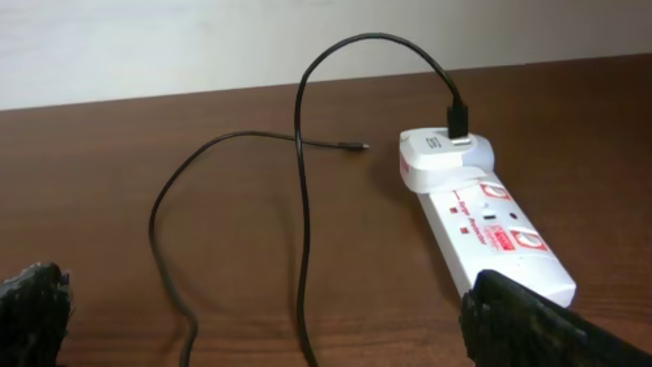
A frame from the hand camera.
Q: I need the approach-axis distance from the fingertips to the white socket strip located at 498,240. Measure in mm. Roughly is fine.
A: 164 millimetres
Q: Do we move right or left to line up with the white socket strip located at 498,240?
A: Right
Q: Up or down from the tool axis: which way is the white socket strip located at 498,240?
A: Down
